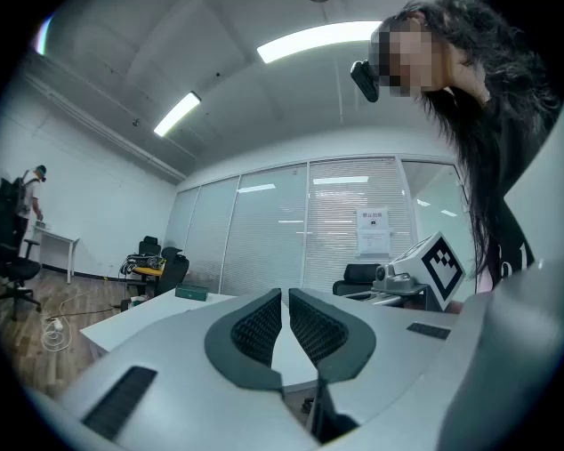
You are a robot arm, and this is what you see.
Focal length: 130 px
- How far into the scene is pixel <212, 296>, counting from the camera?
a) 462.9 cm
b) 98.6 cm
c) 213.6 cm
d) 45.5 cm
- b)
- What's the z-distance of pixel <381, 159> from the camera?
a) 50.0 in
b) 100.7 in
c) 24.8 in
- a)
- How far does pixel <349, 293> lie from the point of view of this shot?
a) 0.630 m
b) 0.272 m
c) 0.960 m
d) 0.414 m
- c)
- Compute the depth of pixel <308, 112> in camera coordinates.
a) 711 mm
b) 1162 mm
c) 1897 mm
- c)
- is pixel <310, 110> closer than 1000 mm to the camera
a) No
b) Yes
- a)
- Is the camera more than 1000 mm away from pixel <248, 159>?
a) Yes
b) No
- a)
